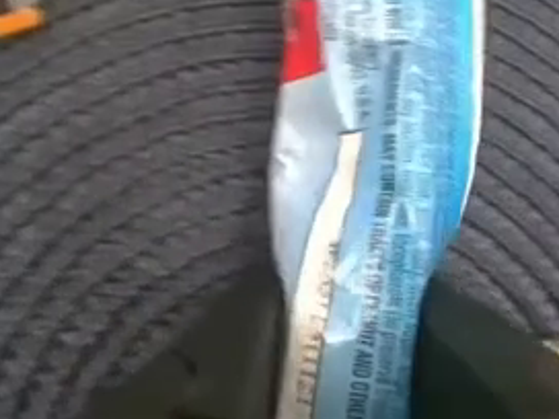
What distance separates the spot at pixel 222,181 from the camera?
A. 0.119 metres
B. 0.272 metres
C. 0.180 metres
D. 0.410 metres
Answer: A. 0.119 metres
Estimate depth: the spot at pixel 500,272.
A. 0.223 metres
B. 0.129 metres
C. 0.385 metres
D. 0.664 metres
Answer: B. 0.129 metres
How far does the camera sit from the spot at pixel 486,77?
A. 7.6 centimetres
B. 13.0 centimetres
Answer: B. 13.0 centimetres
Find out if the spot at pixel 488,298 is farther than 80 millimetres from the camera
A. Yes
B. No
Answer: A. Yes
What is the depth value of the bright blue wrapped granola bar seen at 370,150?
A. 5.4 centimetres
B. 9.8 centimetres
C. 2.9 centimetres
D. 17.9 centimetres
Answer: B. 9.8 centimetres
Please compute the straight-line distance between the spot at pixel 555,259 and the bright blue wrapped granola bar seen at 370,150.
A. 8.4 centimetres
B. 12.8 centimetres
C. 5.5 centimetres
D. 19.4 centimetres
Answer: C. 5.5 centimetres
